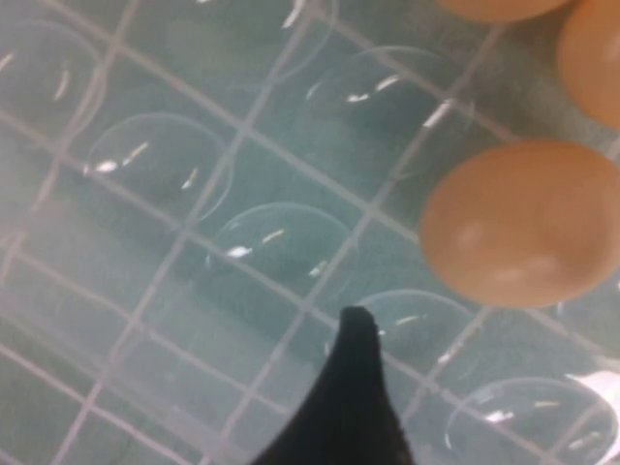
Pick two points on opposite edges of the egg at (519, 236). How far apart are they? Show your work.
Actual size ≈ 4.2 cm
Edge pixels: (519, 142), (519, 306)
Apparent size = 306 − 142 = 164 px
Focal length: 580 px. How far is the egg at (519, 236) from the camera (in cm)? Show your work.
Depth = focal length × actual size / apparent size = 580 × 4.2 / 164 = 14.9 cm
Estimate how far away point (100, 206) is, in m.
0.201
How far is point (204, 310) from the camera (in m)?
0.204
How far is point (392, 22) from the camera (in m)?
0.171
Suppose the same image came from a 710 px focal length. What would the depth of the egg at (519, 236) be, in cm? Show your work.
Depth = focal length × actual size / apparent size = 710 × 4.2 / 164 = 18.2 cm
